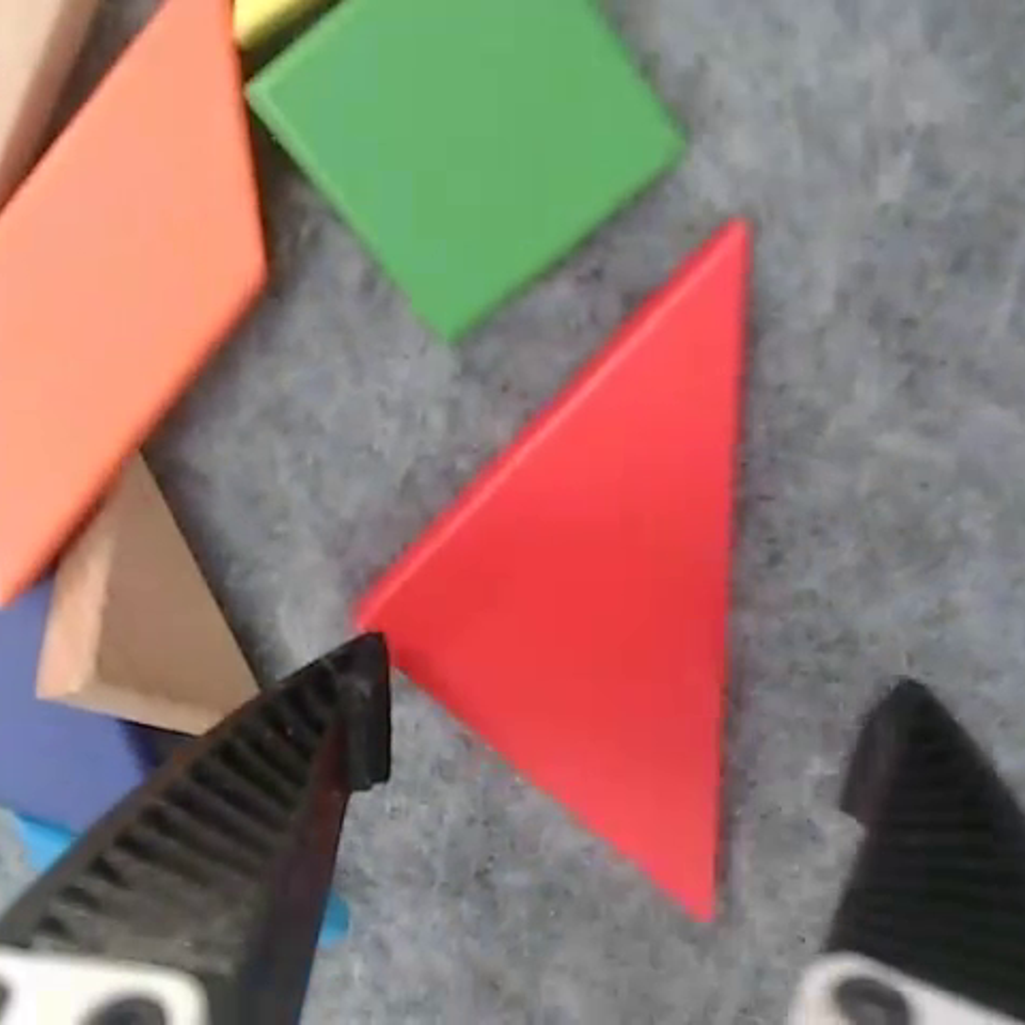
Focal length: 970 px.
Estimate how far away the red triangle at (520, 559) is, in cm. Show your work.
Actual span: about 4.3 cm
Opposite edges: (403, 553), (732, 570)
Apparent span = sqrt((732 - 403)^2 + (570 - 553)^2) = 329 px
Distance from the camera = focal length * actual span / apparent span = 970 * 4.3 / 329 = 12.7 cm
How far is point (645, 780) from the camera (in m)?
0.13
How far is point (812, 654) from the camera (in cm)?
13.6
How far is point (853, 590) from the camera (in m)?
0.13
